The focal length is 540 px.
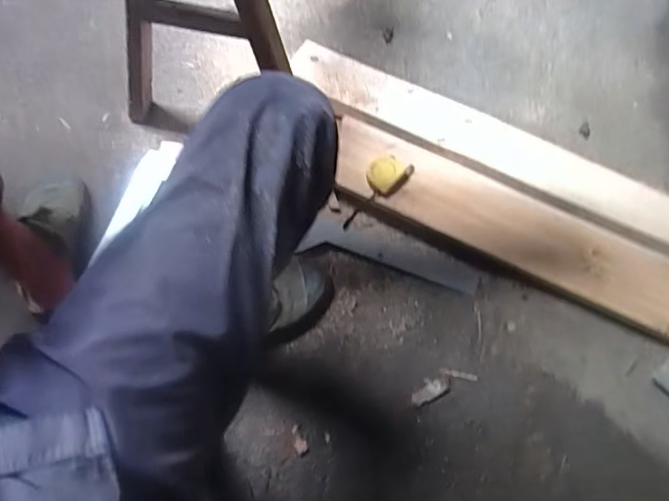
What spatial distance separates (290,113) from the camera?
1.333ft

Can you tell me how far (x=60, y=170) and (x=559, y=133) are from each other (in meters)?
0.894

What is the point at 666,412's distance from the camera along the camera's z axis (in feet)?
2.691

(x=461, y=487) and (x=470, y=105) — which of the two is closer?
(x=461, y=487)

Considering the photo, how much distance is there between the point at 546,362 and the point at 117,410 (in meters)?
0.694

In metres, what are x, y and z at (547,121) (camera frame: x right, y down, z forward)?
(0.396, -0.240, 0.994)

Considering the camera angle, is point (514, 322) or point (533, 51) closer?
point (514, 322)

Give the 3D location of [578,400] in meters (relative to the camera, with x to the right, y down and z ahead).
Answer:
(0.377, 0.232, 0.826)

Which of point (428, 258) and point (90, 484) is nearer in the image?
point (90, 484)

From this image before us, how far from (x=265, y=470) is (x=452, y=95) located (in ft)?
2.421

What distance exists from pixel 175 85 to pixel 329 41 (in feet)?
1.026

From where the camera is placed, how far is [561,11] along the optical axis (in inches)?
42.90

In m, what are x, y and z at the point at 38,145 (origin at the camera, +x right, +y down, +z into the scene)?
(-0.526, -0.186, 0.951)

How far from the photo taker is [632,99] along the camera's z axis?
39.69 inches

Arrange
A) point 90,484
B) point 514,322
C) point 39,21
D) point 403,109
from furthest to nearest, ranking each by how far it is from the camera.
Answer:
point 39,21
point 403,109
point 514,322
point 90,484

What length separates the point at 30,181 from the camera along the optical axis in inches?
35.31

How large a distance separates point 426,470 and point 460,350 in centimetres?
18.7

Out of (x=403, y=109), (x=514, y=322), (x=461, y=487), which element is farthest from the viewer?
(x=403, y=109)

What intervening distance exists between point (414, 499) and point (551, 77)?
79.9cm

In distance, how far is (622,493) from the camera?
0.784 meters

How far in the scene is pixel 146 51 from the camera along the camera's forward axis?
2.714ft

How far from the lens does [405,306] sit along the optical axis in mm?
872

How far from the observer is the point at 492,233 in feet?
2.898
